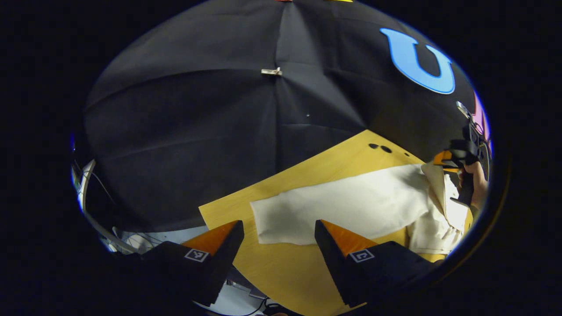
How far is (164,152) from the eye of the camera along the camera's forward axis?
42.6cm

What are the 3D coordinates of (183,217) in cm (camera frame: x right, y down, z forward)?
(-54.0, 35.0, 58.6)

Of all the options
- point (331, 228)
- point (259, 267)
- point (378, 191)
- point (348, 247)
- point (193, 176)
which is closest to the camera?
point (348, 247)

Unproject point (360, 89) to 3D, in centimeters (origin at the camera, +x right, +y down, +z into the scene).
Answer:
(35.3, -36.3, 47.0)

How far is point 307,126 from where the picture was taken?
25.19 inches

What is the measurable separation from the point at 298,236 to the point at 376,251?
13.9 centimetres

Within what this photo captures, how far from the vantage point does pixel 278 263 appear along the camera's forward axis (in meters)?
0.15

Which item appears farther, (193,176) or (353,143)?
(193,176)

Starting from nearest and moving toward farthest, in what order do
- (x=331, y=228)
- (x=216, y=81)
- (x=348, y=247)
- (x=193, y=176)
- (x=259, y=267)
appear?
(x=348, y=247) → (x=331, y=228) → (x=259, y=267) → (x=216, y=81) → (x=193, y=176)

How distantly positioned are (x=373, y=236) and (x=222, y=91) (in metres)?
0.67

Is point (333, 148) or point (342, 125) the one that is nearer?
point (333, 148)

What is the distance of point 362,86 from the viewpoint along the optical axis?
45.1 cm

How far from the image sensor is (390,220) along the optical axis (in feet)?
0.63

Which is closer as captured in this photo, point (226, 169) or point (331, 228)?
point (331, 228)

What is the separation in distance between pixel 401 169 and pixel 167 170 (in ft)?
2.94

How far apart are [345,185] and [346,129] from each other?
464 mm

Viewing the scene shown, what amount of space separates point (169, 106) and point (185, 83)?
0.384 feet

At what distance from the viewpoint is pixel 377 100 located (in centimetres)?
44.2

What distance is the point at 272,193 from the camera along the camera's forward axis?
25.9cm

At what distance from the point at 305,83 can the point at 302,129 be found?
25.1 centimetres

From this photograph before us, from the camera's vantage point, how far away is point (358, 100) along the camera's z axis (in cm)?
51.9

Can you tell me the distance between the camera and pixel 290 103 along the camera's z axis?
0.58 metres

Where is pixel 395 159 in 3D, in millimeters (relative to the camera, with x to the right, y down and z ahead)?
(427, -9, 392)
